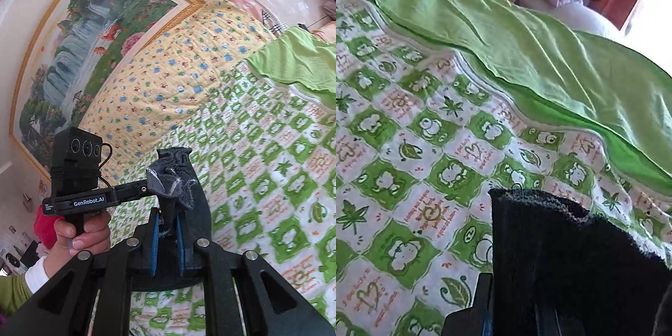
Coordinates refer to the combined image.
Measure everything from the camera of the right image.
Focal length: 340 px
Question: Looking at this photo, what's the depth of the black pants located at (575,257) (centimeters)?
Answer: 10.4 centimeters

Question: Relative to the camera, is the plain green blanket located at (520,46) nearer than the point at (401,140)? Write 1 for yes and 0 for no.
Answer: 0

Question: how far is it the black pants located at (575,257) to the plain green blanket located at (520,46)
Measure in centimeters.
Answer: 44.8 centimeters

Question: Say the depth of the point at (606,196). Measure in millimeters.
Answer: 331 millimeters

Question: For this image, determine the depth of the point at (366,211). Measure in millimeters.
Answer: 242 millimeters

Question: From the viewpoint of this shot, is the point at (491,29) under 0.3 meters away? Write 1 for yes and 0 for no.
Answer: 0

